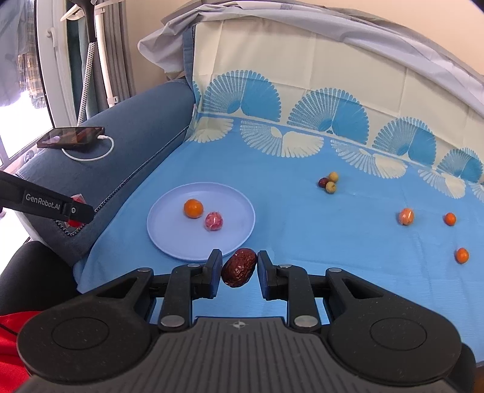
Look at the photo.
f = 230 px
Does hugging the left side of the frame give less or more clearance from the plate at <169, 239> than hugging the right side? Less.
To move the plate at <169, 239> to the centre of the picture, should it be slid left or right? Right.
